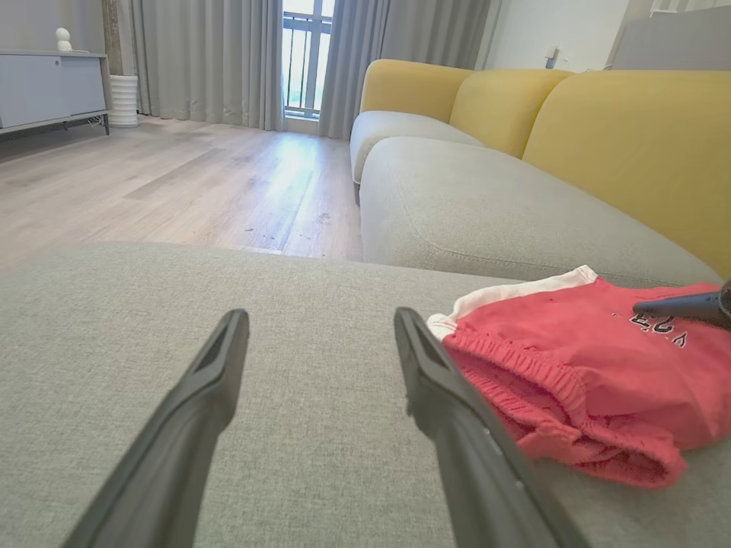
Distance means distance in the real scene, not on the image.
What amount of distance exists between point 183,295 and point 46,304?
103mm

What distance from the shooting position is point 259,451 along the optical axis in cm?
17.4

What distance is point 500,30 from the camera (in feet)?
9.345

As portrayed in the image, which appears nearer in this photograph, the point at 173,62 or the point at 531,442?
the point at 531,442

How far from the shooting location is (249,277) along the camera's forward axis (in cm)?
33.4

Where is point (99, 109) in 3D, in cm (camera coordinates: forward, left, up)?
(220.8, 170.2, 106.4)

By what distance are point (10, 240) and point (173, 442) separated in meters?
1.386

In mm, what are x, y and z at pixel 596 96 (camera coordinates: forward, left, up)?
(1196, -684, 530)

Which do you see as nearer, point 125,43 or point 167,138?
point 167,138

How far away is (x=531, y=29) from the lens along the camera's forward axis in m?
2.357

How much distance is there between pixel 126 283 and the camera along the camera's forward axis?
0.294m

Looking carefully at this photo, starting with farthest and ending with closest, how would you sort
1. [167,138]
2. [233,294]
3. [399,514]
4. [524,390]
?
[167,138] > [233,294] > [524,390] > [399,514]

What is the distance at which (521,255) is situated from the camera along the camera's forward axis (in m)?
0.596

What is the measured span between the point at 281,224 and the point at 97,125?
2.244 metres

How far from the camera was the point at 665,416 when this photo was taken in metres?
0.190

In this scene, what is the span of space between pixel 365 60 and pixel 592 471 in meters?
3.579

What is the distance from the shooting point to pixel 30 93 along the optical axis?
164.3cm

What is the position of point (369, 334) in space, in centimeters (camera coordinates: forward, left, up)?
(27.4, -0.3, -4.4)

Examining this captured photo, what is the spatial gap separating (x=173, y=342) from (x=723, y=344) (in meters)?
0.388

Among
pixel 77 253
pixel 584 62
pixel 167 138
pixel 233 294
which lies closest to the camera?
pixel 233 294

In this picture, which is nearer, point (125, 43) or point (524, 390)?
point (524, 390)

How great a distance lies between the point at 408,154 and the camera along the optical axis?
1.134m

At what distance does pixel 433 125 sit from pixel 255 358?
2.010m
